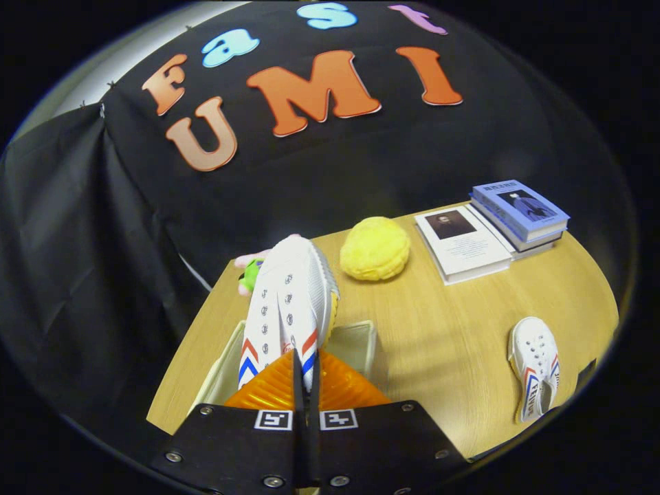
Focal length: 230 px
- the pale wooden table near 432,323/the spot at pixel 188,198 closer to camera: pale wooden table near 432,323
